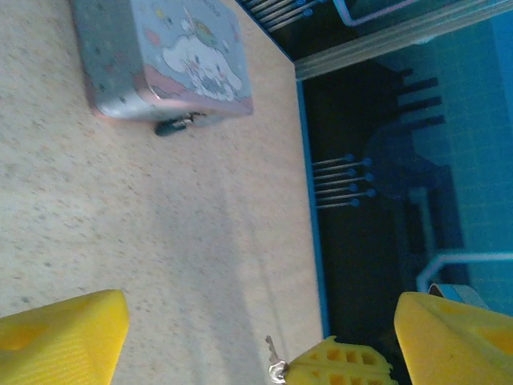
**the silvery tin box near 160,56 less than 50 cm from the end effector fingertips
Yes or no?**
Yes

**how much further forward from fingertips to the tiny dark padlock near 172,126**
25.8 cm

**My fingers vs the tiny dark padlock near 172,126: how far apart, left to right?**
Left 9.5 cm

